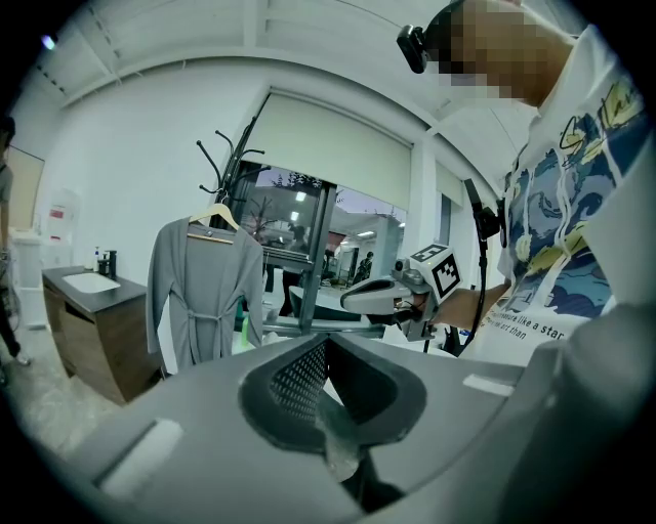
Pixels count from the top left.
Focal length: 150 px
| farther of point [233, 171] and point [465, 249] | Point [465, 249] |
| point [272, 232] depth from viewpoint | 114.9 cm |
| front-most of point [382, 126], point [222, 313] | Point [222, 313] |
| camera distance point [465, 224] minus point [284, 319] | 20.6 cm |
